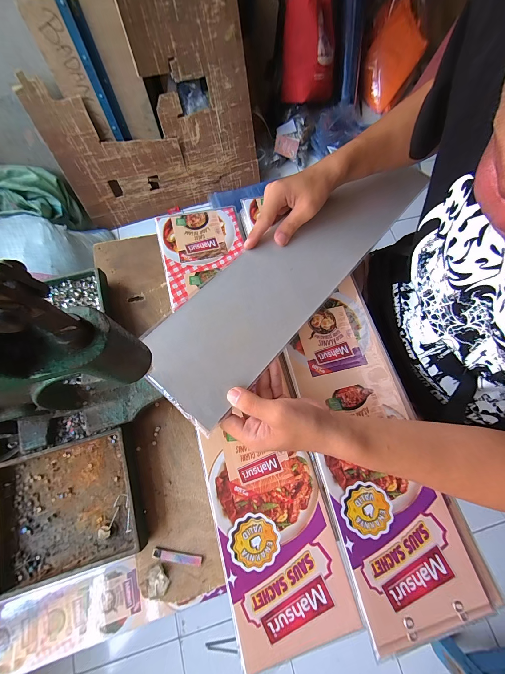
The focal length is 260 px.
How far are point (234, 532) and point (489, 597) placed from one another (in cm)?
27.2

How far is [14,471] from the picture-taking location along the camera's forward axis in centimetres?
30.4

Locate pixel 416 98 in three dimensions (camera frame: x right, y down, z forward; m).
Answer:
(0.230, -0.335, 0.368)

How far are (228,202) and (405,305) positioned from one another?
113.3 cm

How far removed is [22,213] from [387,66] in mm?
2135

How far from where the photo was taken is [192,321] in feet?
1.031

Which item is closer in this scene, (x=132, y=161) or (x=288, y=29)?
(x=132, y=161)

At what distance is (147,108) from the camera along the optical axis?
103.0 cm

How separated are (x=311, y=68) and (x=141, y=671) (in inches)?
104.86

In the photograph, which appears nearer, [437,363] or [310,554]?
[310,554]

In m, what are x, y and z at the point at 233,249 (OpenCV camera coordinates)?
(-0.030, -0.140, 0.423)

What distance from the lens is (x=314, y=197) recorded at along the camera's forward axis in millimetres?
349

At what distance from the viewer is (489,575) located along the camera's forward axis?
28.3cm

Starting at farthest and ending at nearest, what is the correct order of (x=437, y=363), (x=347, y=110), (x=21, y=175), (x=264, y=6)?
(x=347, y=110) > (x=264, y=6) > (x=21, y=175) > (x=437, y=363)

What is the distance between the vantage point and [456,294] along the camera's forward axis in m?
0.303

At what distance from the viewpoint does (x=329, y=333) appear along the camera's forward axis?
1.198ft

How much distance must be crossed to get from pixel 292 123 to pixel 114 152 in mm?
910

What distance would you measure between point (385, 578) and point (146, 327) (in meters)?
0.402

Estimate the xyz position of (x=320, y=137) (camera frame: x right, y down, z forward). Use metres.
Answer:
(0.367, -1.078, 1.422)

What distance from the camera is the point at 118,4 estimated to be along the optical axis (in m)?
0.820

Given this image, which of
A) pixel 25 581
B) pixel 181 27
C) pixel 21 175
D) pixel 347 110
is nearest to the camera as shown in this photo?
pixel 25 581

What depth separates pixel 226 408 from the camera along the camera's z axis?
0.928ft

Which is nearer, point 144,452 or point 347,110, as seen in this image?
point 144,452
